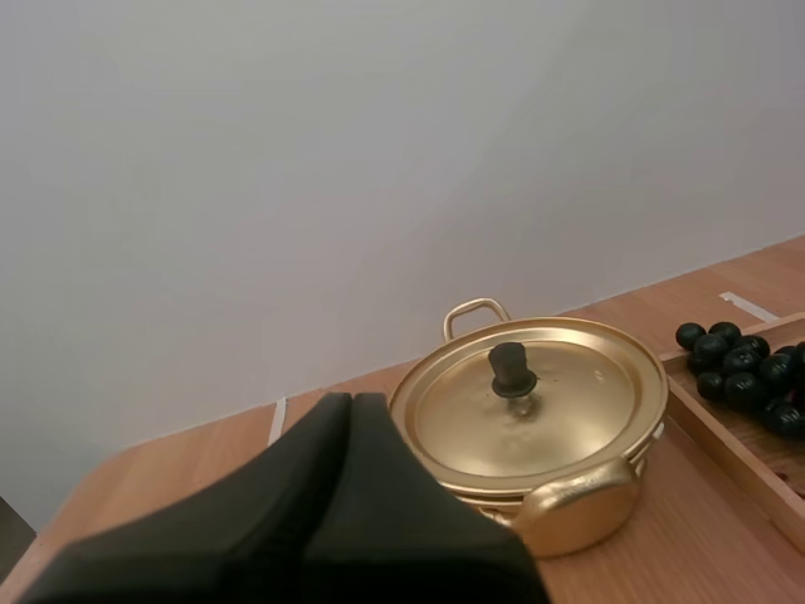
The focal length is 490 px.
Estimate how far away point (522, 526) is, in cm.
23.3
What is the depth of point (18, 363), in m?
0.48
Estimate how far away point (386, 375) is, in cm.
51.1
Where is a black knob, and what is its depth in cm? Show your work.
Location: (516, 380)
Opposite edges: (509, 343), (516, 397)
Size in the image = √((516 - 509)² + (397 - 343)²) = 54 px
True size ≈ 3.3 cm
Distance from the camera = focal length · true size / size in the image = 490 · 3.3 / 54 = 29.9 cm
